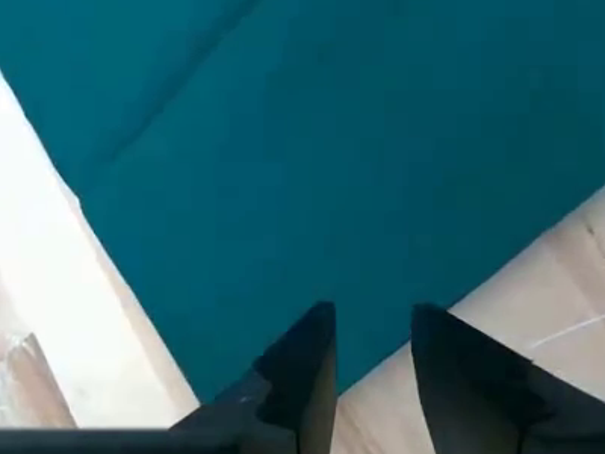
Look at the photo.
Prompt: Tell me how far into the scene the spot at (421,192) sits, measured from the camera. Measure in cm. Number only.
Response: 14.0

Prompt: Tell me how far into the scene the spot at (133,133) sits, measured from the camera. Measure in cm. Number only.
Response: 18.6

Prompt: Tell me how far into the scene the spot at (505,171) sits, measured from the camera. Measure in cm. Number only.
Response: 13.1

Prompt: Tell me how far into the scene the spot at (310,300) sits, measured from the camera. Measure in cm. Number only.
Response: 15.3

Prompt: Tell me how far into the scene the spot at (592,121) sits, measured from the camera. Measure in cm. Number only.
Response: 12.3

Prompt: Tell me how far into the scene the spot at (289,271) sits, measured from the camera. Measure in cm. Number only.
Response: 15.6

